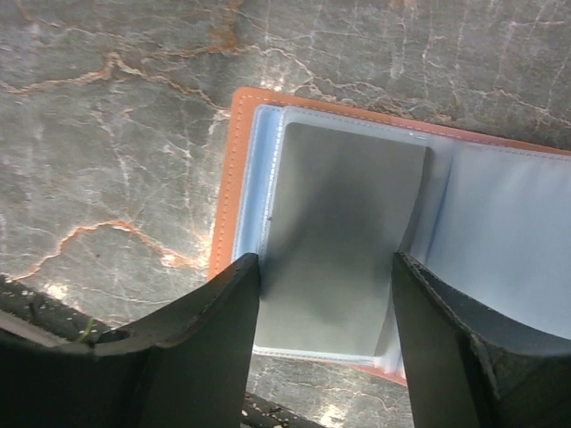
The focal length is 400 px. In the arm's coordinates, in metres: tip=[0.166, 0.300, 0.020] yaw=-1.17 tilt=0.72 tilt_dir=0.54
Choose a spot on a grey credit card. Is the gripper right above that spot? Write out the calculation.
Grey credit card: at (343, 232)
Where the gripper would land: (326, 261)
Error right in the image: about 0.007 m
Error up in the image: about 0.011 m
Image right, in the arm's axes = (cos(yaw), sin(yaw)) = (cos(-1.17), sin(-1.17)) = (0.390, -0.921)
Image up, in the arm's axes = (-sin(yaw), cos(yaw)) = (0.921, 0.390)
Move = error right * image right + error up * image up = 0.007 * (0.390, -0.921) + 0.011 * (0.921, 0.390) = (0.013, -0.002) m
New position = tip + move = (0.166, 0.300) + (0.013, -0.002) = (0.179, 0.298) m
Distance to move = sqrt(0.013^2 + (-0.002)^2) = 0.013 m
Lined up (within 0.02 m)? 0.013 < 0.02, so yes
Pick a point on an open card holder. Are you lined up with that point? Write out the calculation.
Open card holder: at (533, 242)
Where the gripper would land: (326, 261)
Error right in the image: about 0.069 m
Error up in the image: about 0.012 m
Image right, in the arm's axes = (cos(yaw), sin(yaw)) = (cos(-1.17), sin(-1.17)) = (0.390, -0.921)
Image up, in the arm's axes = (-sin(yaw), cos(yaw)) = (0.921, 0.390)
Move = error right * image right + error up * image up = 0.069 * (0.390, -0.921) + 0.012 * (0.921, 0.390) = (0.038, -0.059) m
New position = tip + move = (0.166, 0.300) + (0.038, -0.059) = (0.204, 0.241) m
Distance to move = sqrt(0.038^2 + (-0.059)^2) = 0.070 m
Lined up (within 0.02 m)? 0.070 >= 0.02, so no
